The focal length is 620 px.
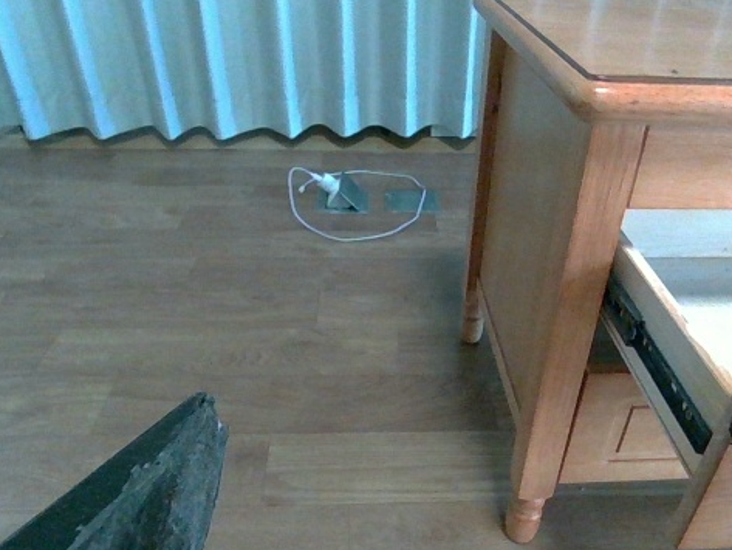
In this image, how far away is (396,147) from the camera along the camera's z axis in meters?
1.726

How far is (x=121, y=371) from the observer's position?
932mm

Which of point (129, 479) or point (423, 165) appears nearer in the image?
point (129, 479)

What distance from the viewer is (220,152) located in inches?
66.28

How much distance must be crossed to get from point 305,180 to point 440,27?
1.657 feet

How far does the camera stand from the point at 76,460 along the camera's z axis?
789mm

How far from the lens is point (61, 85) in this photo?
5.281 ft

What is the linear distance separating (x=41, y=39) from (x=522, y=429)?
1.512m

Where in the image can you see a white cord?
(350,199)

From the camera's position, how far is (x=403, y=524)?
27.24 inches

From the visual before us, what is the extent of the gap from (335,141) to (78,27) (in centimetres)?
66.5

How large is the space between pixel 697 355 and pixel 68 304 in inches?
39.67

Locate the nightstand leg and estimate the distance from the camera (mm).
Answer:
[542,426], 549 mm

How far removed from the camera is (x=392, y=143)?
1752 millimetres

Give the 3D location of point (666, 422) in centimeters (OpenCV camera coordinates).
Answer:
(19.5, 9.5, 38.3)

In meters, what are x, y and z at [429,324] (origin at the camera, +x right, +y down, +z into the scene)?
(0.106, 0.082, 1.018)

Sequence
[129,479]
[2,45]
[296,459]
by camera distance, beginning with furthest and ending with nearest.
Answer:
1. [2,45]
2. [296,459]
3. [129,479]

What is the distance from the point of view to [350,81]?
1577mm

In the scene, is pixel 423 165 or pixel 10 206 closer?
pixel 10 206
